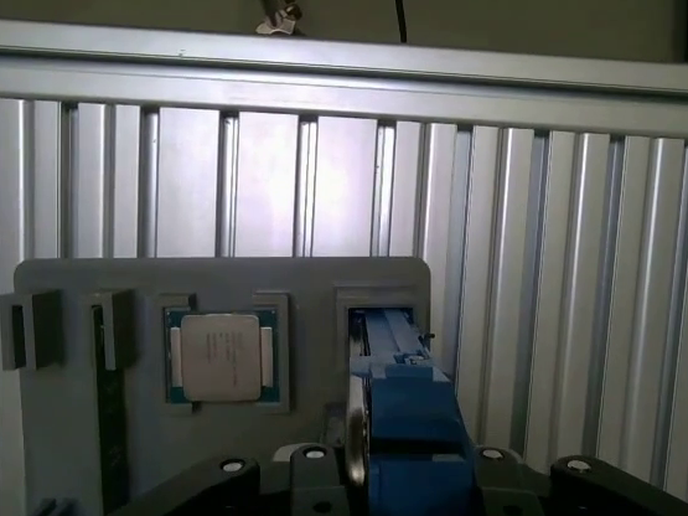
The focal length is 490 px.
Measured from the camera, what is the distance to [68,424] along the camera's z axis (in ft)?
0.806

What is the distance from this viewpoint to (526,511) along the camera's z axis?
0.286 ft

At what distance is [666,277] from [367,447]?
224 millimetres

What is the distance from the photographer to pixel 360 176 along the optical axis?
0.819 ft

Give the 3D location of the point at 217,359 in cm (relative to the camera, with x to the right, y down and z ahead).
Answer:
(-6.0, 4.8, 23.2)

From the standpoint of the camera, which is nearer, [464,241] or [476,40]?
[464,241]

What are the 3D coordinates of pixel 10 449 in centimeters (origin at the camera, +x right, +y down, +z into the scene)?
(-17.4, 10.0, 25.2)

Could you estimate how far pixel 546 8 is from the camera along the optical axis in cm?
90.7

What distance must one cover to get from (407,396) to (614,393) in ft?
0.653

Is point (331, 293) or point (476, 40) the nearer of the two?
point (331, 293)

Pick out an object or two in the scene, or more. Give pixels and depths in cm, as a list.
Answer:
- small square silver chip [220, 359]: 23.2 cm

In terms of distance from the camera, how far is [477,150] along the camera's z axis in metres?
0.251

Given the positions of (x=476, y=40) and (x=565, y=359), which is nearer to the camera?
(x=565, y=359)

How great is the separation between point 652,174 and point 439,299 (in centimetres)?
13.0

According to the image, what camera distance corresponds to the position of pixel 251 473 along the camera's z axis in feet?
0.337

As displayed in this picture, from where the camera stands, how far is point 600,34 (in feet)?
2.980

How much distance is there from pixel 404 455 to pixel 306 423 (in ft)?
0.492

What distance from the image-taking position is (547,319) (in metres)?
0.257
